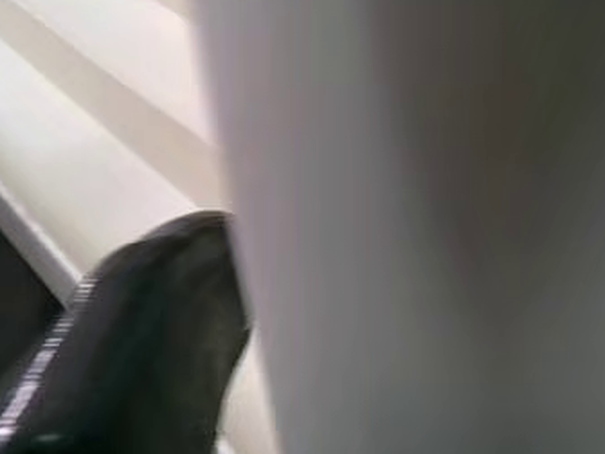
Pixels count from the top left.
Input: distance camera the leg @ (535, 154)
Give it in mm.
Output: 46 mm.
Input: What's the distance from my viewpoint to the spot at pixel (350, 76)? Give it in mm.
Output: 47 mm.
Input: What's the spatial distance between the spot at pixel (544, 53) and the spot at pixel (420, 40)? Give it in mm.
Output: 8 mm.
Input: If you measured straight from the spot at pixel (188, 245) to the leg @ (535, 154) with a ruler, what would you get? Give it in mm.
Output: 44 mm.
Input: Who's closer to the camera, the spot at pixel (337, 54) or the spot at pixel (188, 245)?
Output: The spot at pixel (337, 54).
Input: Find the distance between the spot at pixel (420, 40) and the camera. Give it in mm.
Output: 43 mm.
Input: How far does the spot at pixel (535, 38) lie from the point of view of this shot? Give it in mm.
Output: 41 mm.
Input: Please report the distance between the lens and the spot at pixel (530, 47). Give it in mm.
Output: 42 mm.
